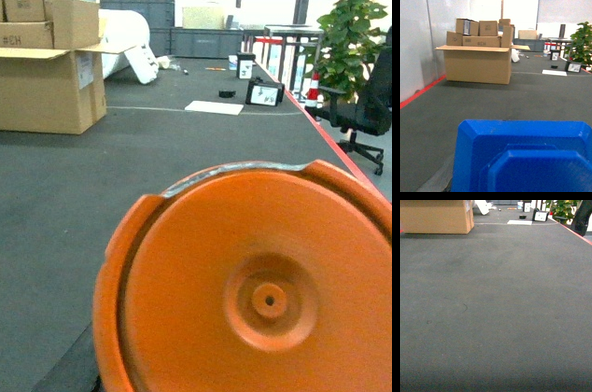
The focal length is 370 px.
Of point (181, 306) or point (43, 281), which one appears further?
point (43, 281)

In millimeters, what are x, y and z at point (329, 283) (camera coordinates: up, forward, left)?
(-17, 73, -26)

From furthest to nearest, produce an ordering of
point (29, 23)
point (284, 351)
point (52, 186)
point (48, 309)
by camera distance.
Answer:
point (29, 23) > point (52, 186) > point (48, 309) > point (284, 351)

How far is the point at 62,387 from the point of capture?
0.228 feet

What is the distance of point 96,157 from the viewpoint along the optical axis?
1009 millimetres

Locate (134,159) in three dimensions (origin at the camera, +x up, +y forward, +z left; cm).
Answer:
(9.9, 100.7, 16.5)

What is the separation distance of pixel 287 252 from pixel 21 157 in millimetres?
1041

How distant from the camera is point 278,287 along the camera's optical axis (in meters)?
0.075

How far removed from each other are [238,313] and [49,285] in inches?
20.90

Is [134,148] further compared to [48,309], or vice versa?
[134,148]

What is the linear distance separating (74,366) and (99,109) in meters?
1.327

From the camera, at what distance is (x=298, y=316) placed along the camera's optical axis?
0.241ft

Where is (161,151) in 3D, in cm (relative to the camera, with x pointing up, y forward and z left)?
(12.6, 106.7, 9.8)

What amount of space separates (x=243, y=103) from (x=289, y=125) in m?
0.345

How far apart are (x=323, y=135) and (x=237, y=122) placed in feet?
0.965

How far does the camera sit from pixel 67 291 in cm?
53.4

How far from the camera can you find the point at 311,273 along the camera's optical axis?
0.244 feet

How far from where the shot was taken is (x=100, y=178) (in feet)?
2.906

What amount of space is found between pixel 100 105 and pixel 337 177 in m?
1.338

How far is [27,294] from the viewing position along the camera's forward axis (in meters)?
0.523

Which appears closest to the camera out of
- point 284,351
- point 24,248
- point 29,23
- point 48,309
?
point 284,351

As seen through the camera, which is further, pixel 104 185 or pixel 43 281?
pixel 104 185

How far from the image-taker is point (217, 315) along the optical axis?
0.243 ft
